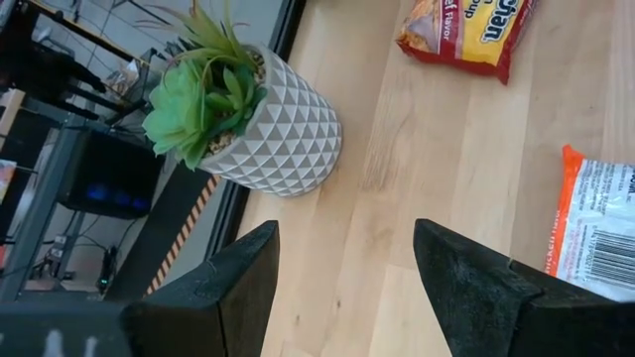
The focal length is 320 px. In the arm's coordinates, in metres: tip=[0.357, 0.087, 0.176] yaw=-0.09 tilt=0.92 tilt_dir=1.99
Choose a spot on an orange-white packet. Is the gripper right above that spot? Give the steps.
Orange-white packet: pixel (591, 242)
Going straight down, the gripper lands at: (460, 285)
Error right in the image ≈ 0.084 m
Error up in the image ≈ 0.017 m
Image right, in the arm's axes = (cos(yaw), sin(yaw)) = (cos(-0.09), sin(-0.09)) = (0.996, -0.090)
Image up, in the arm's axes = (-sin(yaw), cos(yaw)) = (0.090, 0.996)
Move = error right · image right + error up · image up = 0.084 · (0.996, -0.090) + 0.017 · (0.090, 0.996) = (0.085, 0.009) m
Target = tip + move = (0.357, 0.087) + (0.085, 0.009) = (0.442, 0.096) m
Distance to move = √(0.085² + 0.009²) = 0.085 m
Lined up (within 0.02 m)? 0.085 ≥ 0.02, so no
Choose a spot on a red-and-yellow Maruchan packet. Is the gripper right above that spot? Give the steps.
Red-and-yellow Maruchan packet: pixel (461, 34)
Going straight down, the gripper lands at: (460, 285)
Error right in the image ≈ 0.043 m
Error up in the image ≈ 0.198 m
Image right, in the arm's axes = (cos(yaw), sin(yaw)) = (cos(-0.09), sin(-0.09)) = (0.996, -0.090)
Image up, in the arm's axes = (-sin(yaw), cos(yaw)) = (0.090, 0.996)
Move = error right · image right + error up · image up = 0.043 · (0.996, -0.090) + 0.198 · (0.090, 0.996) = (0.061, 0.193) m
Target = tip + move = (0.357, 0.087) + (0.061, 0.193) = (0.418, 0.280) m
Distance to move = √(0.061² + 0.193²) = 0.202 m
Lined up (within 0.02 m)? 0.202 ≥ 0.02, so no
